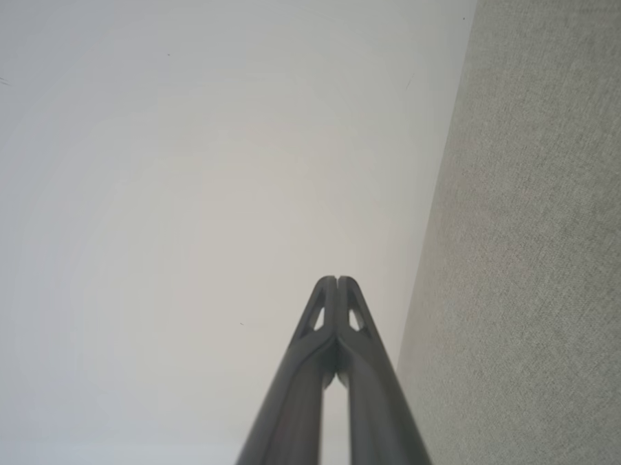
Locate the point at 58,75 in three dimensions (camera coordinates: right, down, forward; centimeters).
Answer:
(-33.5, -20.8, 45.7)

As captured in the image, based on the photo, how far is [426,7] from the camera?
1.459 feet

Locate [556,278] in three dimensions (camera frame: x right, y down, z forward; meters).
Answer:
(0.130, 0.025, 0.170)

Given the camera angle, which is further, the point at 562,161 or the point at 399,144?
the point at 399,144

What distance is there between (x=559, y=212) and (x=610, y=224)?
33 mm

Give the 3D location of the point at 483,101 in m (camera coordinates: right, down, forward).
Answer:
(0.138, -0.104, 0.260)

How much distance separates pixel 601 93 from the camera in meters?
0.141

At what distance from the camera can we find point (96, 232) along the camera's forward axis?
0.562 metres

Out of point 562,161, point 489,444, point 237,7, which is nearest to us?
point 562,161

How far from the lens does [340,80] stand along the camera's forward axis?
1.584ft

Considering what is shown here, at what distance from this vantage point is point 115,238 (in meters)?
0.569

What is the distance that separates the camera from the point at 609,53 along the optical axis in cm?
13.6

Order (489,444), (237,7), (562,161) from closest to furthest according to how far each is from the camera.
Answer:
(562,161) < (489,444) < (237,7)

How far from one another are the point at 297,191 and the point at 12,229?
1.494 feet

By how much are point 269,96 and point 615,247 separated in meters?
0.450

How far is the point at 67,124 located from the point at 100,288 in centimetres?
27.7

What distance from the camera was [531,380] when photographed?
7.56 inches

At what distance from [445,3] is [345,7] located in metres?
0.138

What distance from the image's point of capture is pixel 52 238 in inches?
22.17

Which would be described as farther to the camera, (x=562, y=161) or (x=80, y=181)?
(x=80, y=181)

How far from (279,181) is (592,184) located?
1.435ft

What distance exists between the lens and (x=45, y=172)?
0.515 m

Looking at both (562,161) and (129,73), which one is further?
(129,73)
